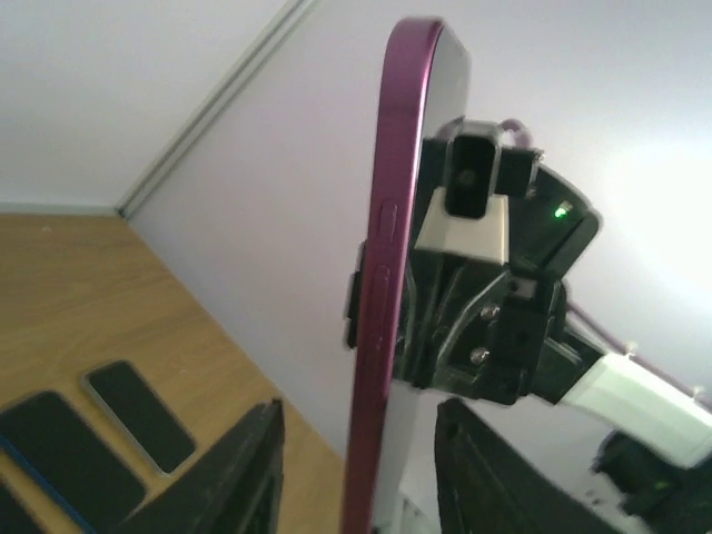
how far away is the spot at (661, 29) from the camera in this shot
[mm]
655

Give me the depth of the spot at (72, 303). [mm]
549

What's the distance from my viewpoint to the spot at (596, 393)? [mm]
334

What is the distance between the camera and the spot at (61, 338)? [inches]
19.6

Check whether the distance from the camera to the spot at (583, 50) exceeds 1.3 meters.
Nope.

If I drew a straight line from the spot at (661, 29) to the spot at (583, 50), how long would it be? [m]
0.110

